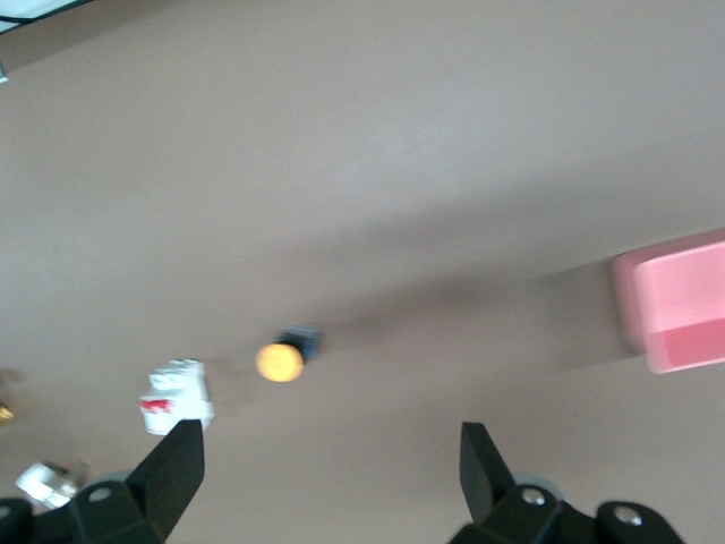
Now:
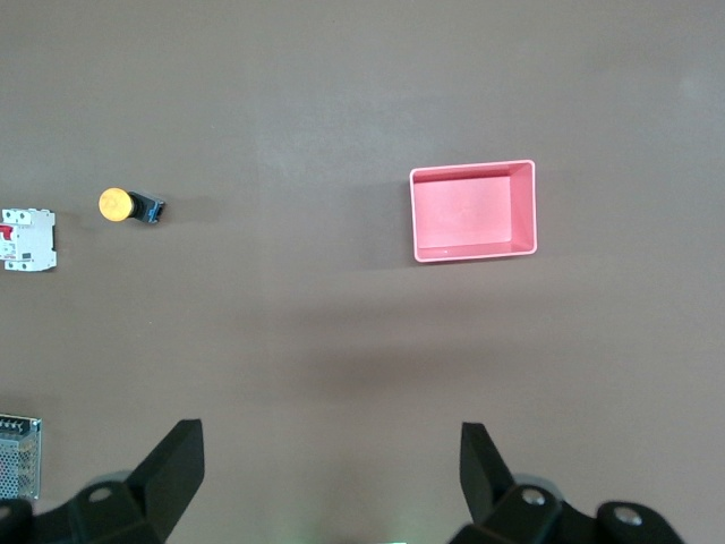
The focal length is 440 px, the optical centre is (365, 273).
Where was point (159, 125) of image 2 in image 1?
[298, 247]
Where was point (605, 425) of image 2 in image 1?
out of view
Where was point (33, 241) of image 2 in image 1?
[189, 403]
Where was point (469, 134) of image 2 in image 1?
[686, 188]
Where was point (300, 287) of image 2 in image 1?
[490, 401]
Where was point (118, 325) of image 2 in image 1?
[288, 468]
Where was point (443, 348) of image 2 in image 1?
[678, 447]
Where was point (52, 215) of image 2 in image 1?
[201, 366]
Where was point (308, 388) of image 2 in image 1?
hidden
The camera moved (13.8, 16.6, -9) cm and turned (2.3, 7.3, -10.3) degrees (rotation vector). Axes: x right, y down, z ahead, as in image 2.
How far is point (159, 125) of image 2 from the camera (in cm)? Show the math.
Same point in image 1: (298, 247)
Lens distortion: small
Without the rotation = (298, 247) rotated by (-2.3, -7.3, 10.3) degrees = (244, 247)
Disparity in y = 247 - 125 = 122 px
Pixels from centre = 247 - 273 = -26 px
Depth = (focal length * move down - pixels from centre * move ahead) / disparity = (440 * 16.6 - (-26) * (-9)) / 122 = (7304 - 234) / 122 = 7070 / 122 = 58.0 cm
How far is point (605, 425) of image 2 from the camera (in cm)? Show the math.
Same point in image 1: out of view, so can't triangulate
Estimated depth: about 61.7 cm
